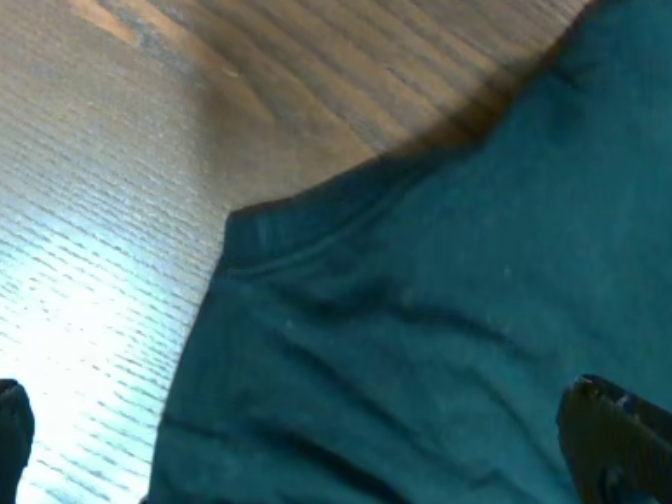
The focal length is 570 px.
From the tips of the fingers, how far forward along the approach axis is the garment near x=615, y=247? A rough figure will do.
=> Approximately 0.15 m
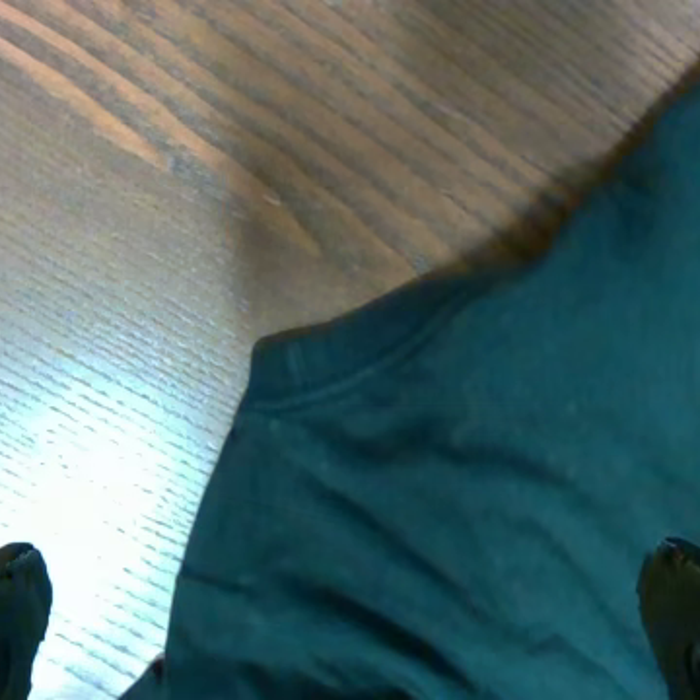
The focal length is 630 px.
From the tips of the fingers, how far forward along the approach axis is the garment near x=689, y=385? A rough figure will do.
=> Approximately 0.15 m
